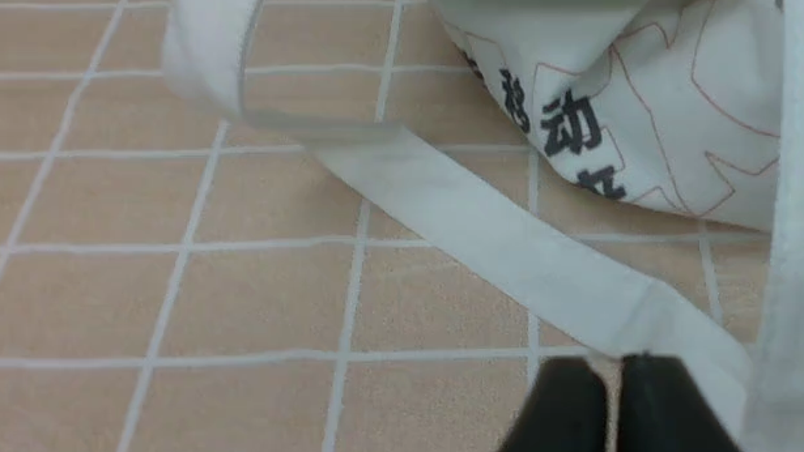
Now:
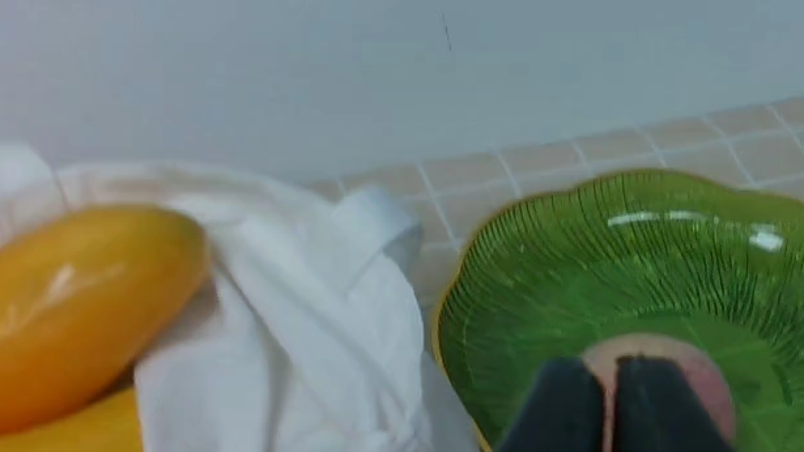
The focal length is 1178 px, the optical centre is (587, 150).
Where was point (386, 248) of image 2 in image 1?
out of view
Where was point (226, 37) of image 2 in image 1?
out of view
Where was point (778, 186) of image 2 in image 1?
out of view
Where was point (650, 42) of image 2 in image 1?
out of view
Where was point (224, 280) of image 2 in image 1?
out of view
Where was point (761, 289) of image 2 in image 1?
out of view
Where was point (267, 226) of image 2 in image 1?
out of view
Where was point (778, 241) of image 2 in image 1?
out of view
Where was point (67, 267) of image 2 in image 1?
out of view
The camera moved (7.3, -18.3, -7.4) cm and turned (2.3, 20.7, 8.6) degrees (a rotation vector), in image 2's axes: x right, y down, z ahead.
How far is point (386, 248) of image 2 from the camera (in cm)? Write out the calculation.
Match in image 1: out of view, so can't triangulate
Depth by eye ~ 43.5 cm
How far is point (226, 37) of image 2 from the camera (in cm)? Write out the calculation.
Match in image 1: out of view, so can't triangulate
Depth by eye ~ 57.9 cm
